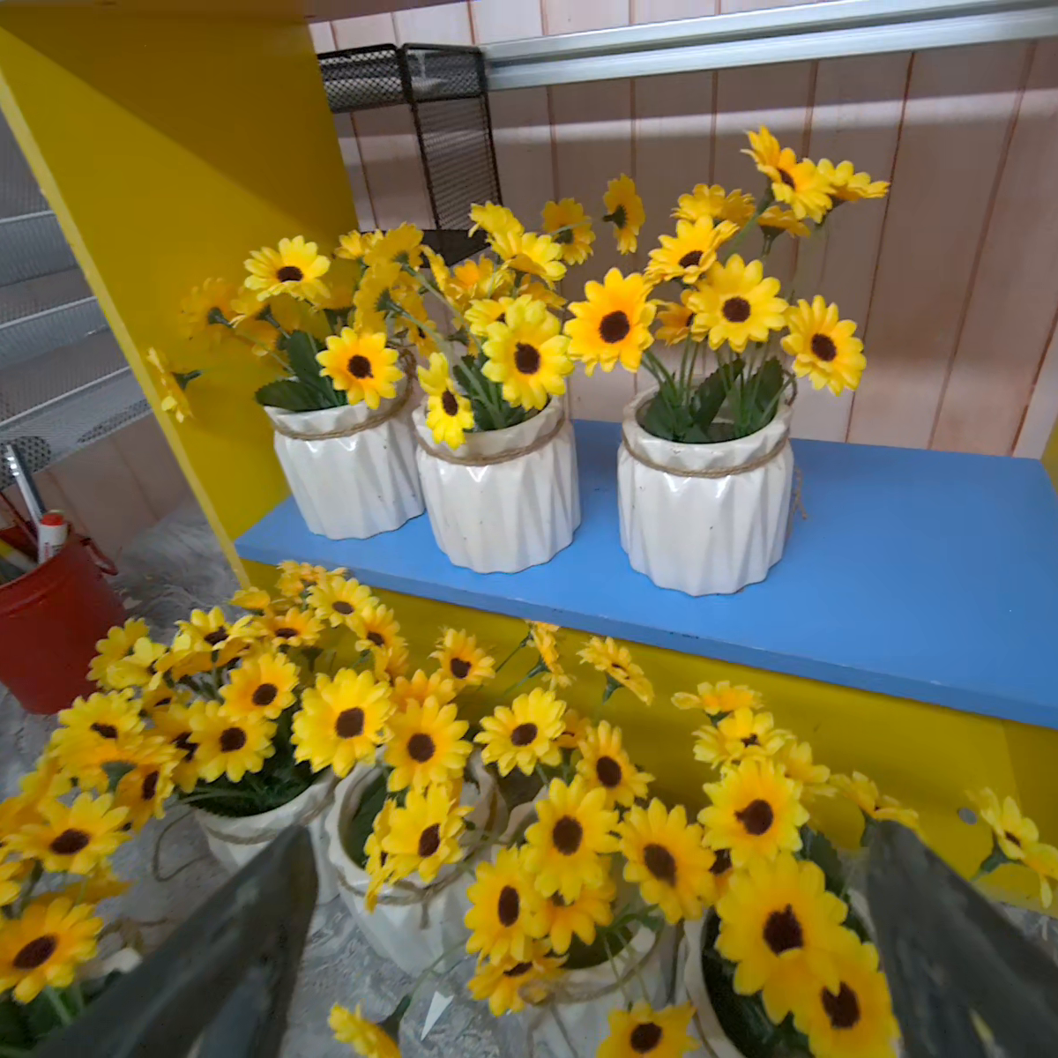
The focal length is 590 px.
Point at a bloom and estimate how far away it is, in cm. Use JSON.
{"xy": [608, 328], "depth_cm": 22.3}
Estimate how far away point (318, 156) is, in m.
0.394
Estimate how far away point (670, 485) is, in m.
0.282
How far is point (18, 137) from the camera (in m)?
0.262
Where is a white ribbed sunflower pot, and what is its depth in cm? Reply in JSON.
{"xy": [502, 497], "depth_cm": 31.6}
